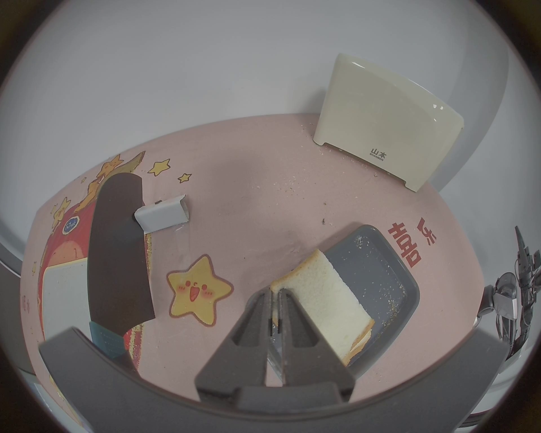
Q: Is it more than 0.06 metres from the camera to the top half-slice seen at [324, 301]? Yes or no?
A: Yes
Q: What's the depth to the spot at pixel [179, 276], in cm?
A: 12.1 centimetres
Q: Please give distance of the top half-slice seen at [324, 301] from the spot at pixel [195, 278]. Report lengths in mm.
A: 110 millimetres
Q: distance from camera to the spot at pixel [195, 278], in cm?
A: 12.2 centimetres
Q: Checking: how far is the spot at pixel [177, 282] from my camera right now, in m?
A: 0.118 metres
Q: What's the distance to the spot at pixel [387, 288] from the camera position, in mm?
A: 118 millimetres
